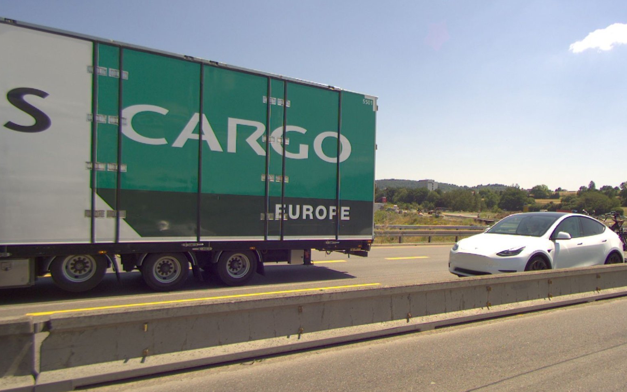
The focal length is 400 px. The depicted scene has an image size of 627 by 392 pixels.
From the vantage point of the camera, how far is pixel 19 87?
21.0ft

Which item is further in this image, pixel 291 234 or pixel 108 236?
pixel 291 234

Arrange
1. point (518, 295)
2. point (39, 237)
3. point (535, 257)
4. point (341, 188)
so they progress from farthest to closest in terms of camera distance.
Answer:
point (341, 188), point (535, 257), point (39, 237), point (518, 295)

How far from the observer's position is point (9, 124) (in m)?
6.28

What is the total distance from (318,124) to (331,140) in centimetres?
46

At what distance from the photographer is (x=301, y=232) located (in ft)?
27.7

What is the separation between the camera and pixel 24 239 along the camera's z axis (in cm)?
638

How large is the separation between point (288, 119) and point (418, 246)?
10.2 metres

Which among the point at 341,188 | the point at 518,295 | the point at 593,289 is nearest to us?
the point at 518,295

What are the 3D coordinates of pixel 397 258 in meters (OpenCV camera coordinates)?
(2.62, 1.87, 12.19)

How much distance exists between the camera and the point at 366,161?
923 centimetres

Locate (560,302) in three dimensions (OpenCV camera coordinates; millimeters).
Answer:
(4140, 1717, 6350)

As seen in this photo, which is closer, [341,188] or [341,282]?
[341,282]

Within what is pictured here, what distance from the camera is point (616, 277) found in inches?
291

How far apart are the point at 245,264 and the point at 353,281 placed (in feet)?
7.41

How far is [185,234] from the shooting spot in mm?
7387

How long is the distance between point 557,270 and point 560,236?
2.10 m

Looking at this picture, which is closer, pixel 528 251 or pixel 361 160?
pixel 528 251

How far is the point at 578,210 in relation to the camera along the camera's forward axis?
872 cm

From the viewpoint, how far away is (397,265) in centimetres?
1045

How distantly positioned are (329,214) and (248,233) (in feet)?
6.13

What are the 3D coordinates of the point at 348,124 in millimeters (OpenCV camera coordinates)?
(809, -1554, 9022)

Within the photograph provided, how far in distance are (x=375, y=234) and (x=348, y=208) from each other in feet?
2.96
